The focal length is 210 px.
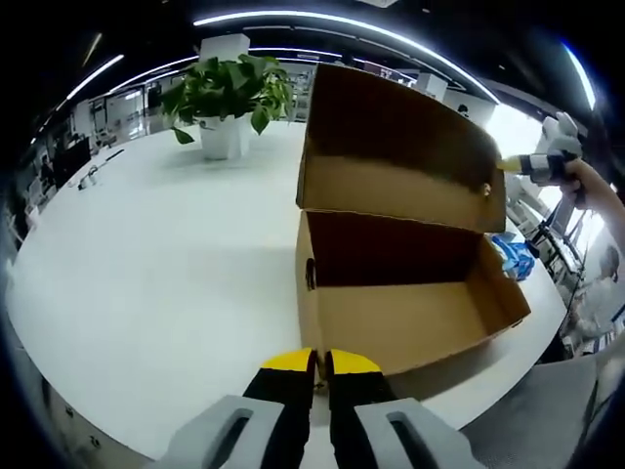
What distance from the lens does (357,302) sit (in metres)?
0.227

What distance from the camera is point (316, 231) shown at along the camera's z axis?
202 mm

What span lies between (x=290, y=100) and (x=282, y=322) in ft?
1.751

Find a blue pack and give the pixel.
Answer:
(515, 256)

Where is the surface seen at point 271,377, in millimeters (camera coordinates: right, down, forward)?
(-22, 53, 77)

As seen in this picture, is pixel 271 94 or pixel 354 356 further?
pixel 271 94

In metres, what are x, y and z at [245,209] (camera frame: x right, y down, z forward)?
(-0.131, -0.078, 0.329)

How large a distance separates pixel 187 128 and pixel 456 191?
1.075 metres

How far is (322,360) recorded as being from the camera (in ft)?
0.343

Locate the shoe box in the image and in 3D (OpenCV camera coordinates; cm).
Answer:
(392, 318), at (8.0, 7.2, 21.9)

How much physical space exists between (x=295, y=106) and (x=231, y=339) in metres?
3.126

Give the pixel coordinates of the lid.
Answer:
[401,148]

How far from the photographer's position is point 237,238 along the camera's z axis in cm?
28.0

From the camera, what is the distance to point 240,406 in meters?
0.053

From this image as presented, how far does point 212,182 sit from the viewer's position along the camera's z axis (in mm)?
377

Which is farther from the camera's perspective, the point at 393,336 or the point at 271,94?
the point at 271,94

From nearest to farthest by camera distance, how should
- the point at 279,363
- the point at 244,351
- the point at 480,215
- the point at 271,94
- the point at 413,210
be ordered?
the point at 279,363
the point at 244,351
the point at 413,210
the point at 480,215
the point at 271,94

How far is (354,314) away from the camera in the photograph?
0.710 feet

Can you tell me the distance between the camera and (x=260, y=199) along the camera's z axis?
35.6 centimetres

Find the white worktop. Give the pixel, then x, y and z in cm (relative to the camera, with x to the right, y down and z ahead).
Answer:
(147,265), at (-24.9, 1.4, 21.6)

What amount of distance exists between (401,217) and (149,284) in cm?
33.5
